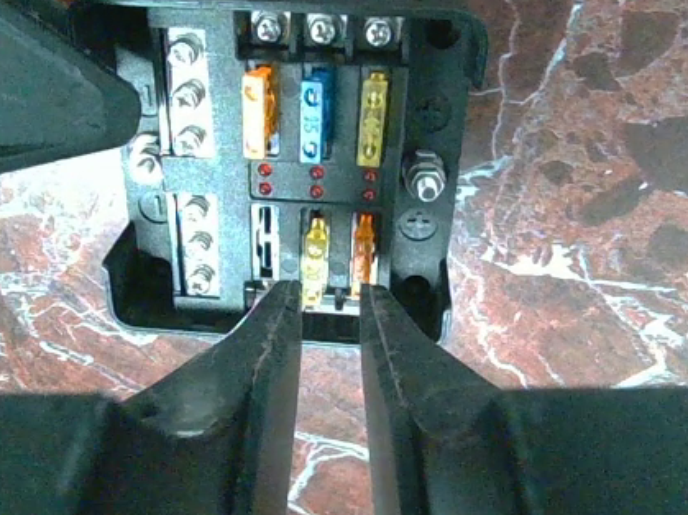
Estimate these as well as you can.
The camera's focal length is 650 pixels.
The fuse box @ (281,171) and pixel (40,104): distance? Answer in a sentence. The distance from the fuse box @ (281,171) to pixel (40,104) is 2.2 inches.
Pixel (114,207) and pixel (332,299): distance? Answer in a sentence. The distance from pixel (114,207) to pixel (332,299) is 2.8 inches.
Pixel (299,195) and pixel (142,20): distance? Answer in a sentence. The distance from pixel (299,195) to pixel (142,20) is 2.1 inches.
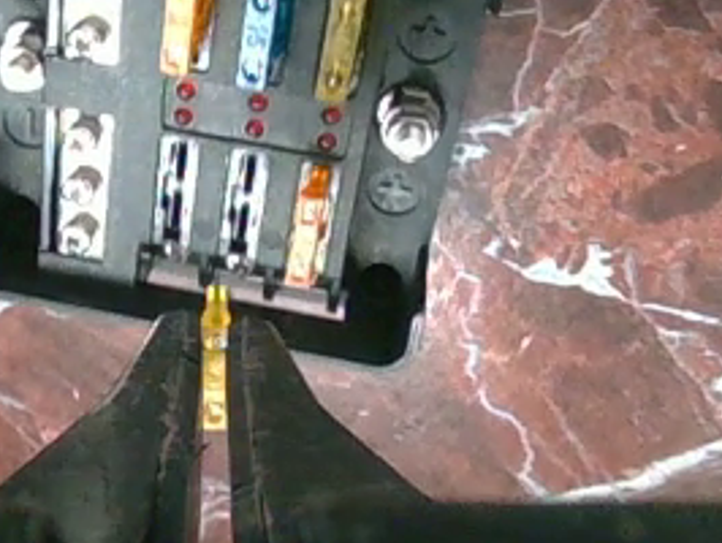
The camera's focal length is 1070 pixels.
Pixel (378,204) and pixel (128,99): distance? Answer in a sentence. The distance from pixel (378,204) to pixel (128,99) is 2.0 inches.
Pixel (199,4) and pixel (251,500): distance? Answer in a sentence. The distance from pixel (199,4) to pixel (251,500) is 3.9 inches.
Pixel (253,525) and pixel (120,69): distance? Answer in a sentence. The distance from pixel (253,525) to pixel (120,69) is 4.5 inches.
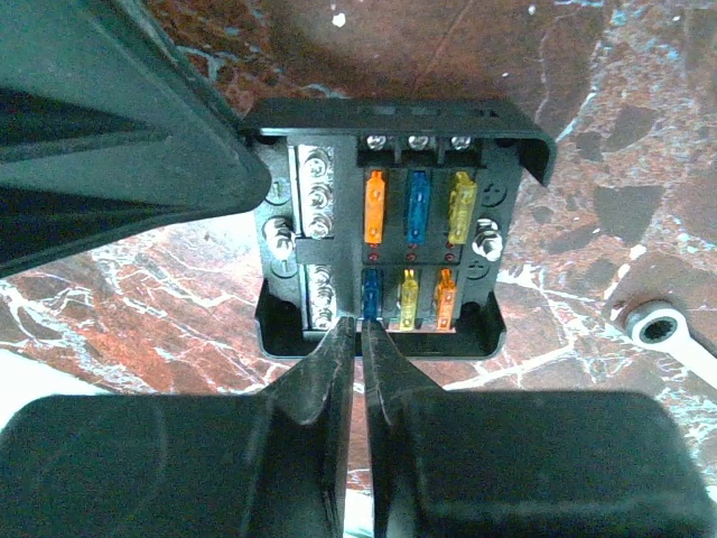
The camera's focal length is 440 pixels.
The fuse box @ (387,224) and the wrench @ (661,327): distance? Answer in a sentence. The distance from the fuse box @ (387,224) to the wrench @ (661,327) is 5.5 inches.
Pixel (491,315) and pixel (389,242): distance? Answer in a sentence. The distance from pixel (491,315) to pixel (389,242) is 2.0 inches.
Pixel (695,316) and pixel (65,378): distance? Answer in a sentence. The distance from pixel (695,316) to pixel (65,378) is 11.7 inches.
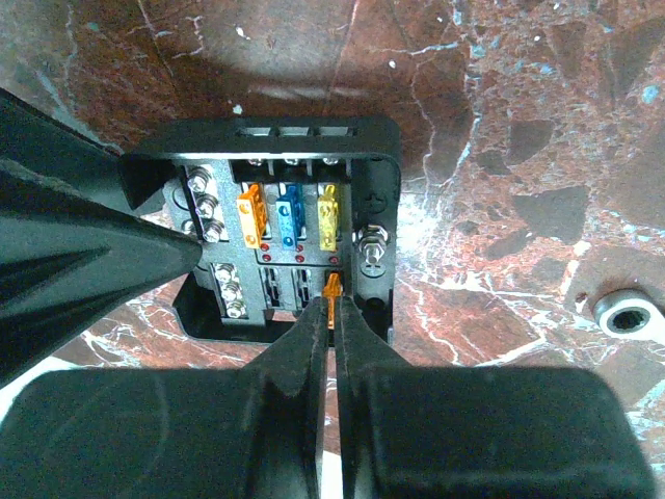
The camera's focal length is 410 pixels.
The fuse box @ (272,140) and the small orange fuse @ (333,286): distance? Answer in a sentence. The distance from the fuse box @ (272,140) to the small orange fuse @ (333,286) is 2.2 inches.
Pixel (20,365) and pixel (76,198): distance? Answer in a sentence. The distance from pixel (20,365) to pixel (76,198) is 1.9 inches.
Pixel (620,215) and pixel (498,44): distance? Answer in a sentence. The distance from pixel (620,215) to pixel (498,44) is 3.1 inches.
